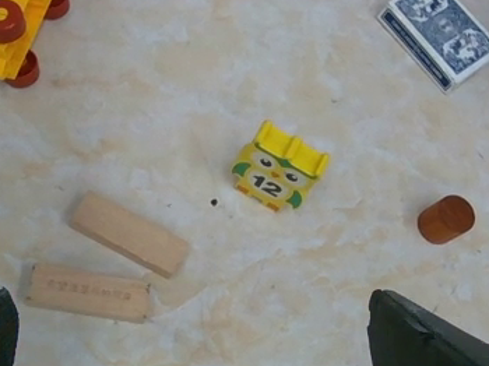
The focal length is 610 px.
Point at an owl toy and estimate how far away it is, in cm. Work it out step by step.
Pixel: (280, 165)
Edge pixels: (243, 149), (309, 187)
Apparent span = sqrt((309 - 243)^2 + (187 - 149)^2) = 76 px
Real span: about 4.8 cm
Depth = focal length * real span / apparent span = 610 * 4.8 / 76 = 38.5 cm
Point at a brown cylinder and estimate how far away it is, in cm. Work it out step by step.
Pixel: (447, 217)
Edge pixels: (422, 235), (470, 204)
Apparent span = sqrt((470 - 422)^2 + (235 - 204)^2) = 57 px
Real span: about 3.9 cm
Depth = focal length * real span / apparent span = 610 * 3.9 / 57 = 41.7 cm
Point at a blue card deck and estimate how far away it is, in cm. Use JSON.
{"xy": [432, 24], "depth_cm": 50.3}
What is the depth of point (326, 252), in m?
0.43
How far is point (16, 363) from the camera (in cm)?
36.8
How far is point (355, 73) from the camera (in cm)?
49.3
